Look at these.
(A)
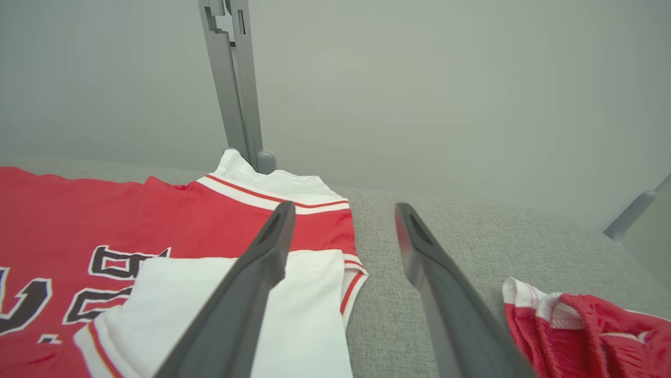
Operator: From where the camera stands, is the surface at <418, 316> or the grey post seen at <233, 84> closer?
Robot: the surface at <418, 316>
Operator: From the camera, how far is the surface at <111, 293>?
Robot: 6.5 inches
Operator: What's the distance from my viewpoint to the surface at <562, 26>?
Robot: 16.0 inches
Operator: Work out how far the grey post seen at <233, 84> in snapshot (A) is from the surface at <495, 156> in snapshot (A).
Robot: 22.2 inches
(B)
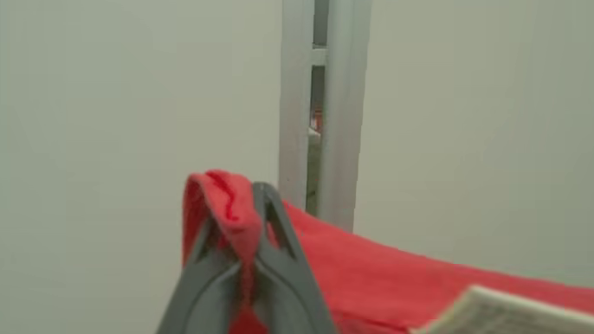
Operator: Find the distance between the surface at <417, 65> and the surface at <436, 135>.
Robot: 3.0 inches
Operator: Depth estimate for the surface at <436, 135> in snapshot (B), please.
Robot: 18.2 inches
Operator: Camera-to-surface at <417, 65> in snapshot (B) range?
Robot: 17.3 inches
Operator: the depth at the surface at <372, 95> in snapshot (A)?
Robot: 19.4 inches
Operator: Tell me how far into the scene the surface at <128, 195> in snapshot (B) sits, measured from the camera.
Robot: 14.4 inches
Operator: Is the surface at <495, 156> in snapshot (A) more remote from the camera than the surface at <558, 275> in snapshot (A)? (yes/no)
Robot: yes
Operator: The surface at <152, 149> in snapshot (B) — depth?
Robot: 14.4 inches
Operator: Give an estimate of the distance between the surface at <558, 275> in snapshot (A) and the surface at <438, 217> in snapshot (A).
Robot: 4.4 inches
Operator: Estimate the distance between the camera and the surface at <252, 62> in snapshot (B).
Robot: 15.1 inches
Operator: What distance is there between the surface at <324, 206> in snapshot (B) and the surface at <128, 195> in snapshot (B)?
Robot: 7.6 inches
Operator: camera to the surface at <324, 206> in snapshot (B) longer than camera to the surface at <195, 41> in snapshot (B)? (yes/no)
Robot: yes
